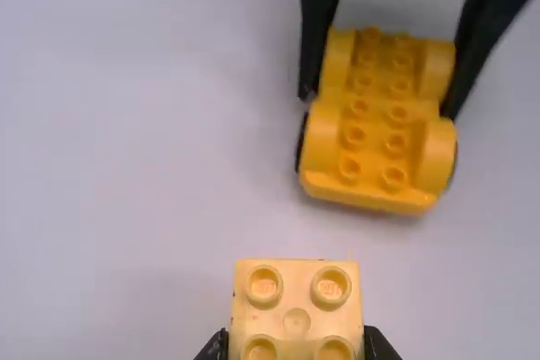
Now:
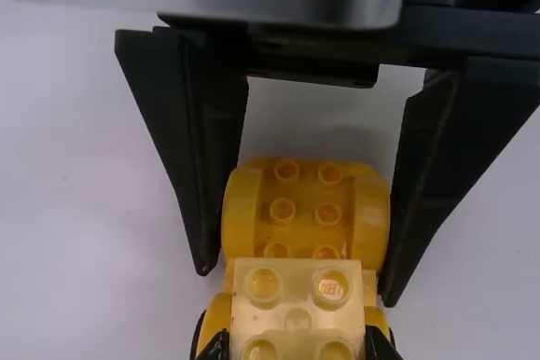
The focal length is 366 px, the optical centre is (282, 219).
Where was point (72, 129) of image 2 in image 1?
[187, 13]
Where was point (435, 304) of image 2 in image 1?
[477, 155]
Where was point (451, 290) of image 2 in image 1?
[490, 148]
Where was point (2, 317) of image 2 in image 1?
[131, 127]
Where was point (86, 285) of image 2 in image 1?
[199, 113]
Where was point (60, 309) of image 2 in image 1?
[178, 126]
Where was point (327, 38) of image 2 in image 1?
out of view
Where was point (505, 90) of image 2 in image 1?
out of view
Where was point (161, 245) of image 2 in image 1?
[261, 95]
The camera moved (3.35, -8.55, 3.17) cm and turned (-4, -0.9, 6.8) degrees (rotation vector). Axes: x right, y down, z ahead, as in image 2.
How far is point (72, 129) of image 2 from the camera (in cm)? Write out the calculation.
Same point in image 1: (187, 13)
Lens distortion: small
Without the rotation = (187, 13) rotated by (4, 0.9, -6.8) degrees = (163, -8)
Disparity in y = -8 - 129 = -137 px
Pixels from centre = -8 - 219 = -227 px
Depth = (focal length * move down - pixels from centre * move ahead) / disparity = (366 * (-8.55) - (-227) * 3.17) / (-137) = (-3129.3 - (-719.59)) / (-137) = -2409.71 / (-137) = 17.6 cm
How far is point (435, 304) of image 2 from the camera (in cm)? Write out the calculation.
Same point in image 1: (477, 155)
Lens distortion: small
Without the rotation = (477, 155) rotated by (4, 0.9, -6.8) degrees = (477, 104)
Disparity in y = 104 - 304 = -200 px
Pixels from centre = 104 - 219 = -115 px
Depth = (focal length * move down - pixels from centre * move ahead) / disparity = (366 * (-8.55) - (-115) * 3.17) / (-200) = (-3129.3 - (-364.55)) / (-200) = -2764.75 / (-200) = 13.8 cm
